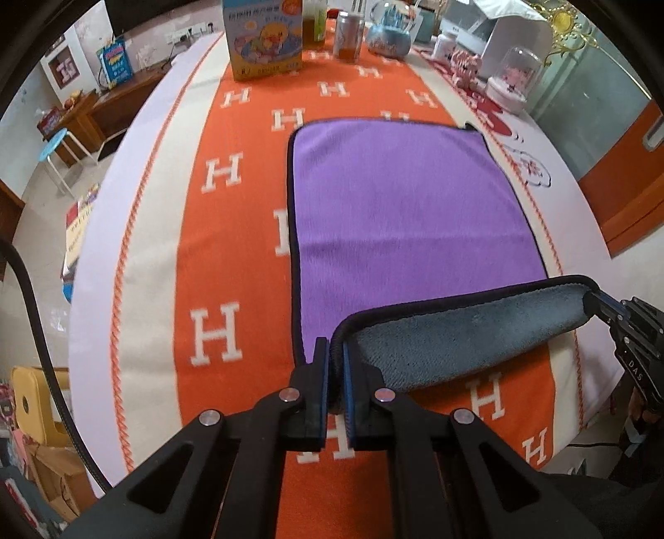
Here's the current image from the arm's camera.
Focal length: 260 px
distance the orange tablecloth at (240, 258) to the grey underside at (457, 332): 18.3 centimeters
the purple towel at (414, 216) distance from the table at (137, 232): 29.5 centimeters
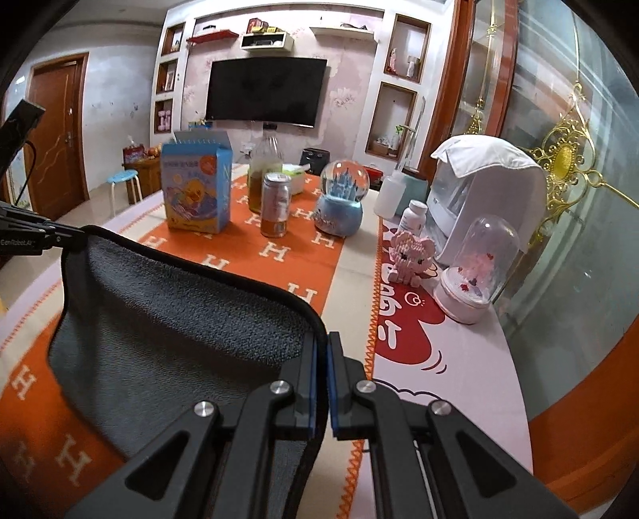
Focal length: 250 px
distance the pink figurine at (411, 256) to the white appliance at (483, 195): 19.1 centimeters
the point at (406, 220) distance from the point at (264, 224): 29.3 centimeters
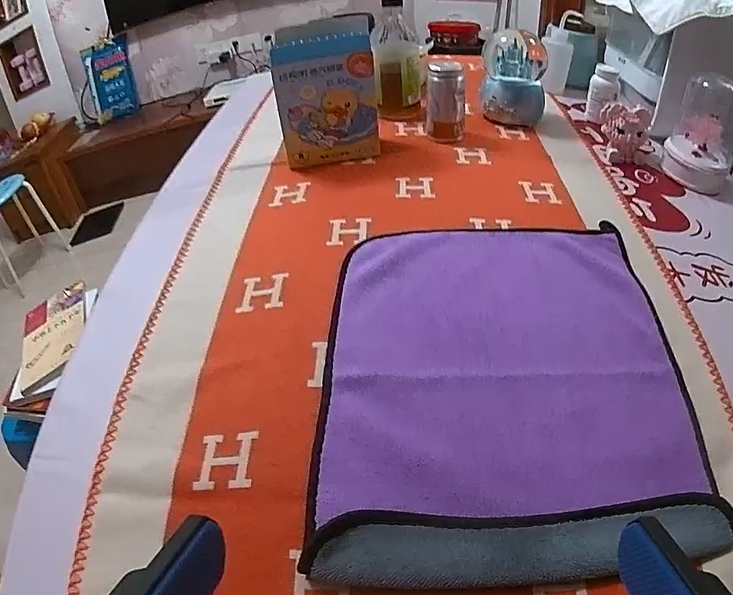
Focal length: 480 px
distance the jar at (444, 99) to the bottle at (400, 72): 10.5 centimeters
the purple towel at (504, 372) distance from the snow globe at (512, 80): 49.8 centimeters
